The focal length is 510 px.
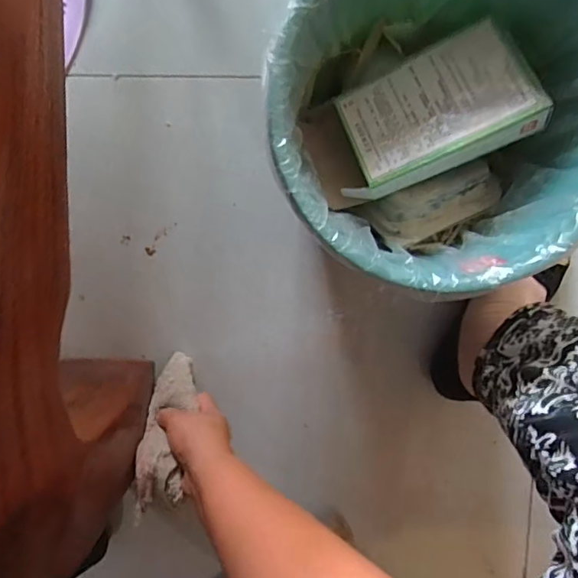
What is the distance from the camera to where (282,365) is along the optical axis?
602mm

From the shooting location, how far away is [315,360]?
0.60 m

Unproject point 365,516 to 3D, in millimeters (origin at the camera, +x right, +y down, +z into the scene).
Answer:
(102, 302, 682)

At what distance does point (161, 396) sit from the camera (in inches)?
21.04

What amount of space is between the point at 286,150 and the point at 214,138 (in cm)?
26.0

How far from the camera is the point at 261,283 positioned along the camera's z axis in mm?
594

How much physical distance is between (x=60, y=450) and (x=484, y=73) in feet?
1.30

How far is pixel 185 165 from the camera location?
22.39 inches

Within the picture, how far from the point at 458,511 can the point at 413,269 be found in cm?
40.2

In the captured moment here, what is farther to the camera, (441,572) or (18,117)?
(441,572)

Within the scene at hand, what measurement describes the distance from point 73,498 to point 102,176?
0.35 metres

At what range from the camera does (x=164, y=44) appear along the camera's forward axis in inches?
21.83

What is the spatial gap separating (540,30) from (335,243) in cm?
21.8

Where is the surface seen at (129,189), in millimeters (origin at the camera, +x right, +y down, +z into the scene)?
(-177, -110, 572)

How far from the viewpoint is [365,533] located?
0.68 meters

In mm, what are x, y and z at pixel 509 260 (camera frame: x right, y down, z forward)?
(146, -19, 340)

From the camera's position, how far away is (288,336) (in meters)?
0.60

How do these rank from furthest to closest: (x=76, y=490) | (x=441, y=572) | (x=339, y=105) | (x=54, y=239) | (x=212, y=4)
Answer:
(x=441, y=572) > (x=212, y=4) > (x=339, y=105) > (x=76, y=490) > (x=54, y=239)

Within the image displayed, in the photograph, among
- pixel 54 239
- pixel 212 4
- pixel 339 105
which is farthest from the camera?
pixel 212 4

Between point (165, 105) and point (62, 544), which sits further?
point (165, 105)

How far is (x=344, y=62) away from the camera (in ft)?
1.52

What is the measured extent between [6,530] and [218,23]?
0.50m

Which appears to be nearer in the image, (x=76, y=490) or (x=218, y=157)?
(x=76, y=490)
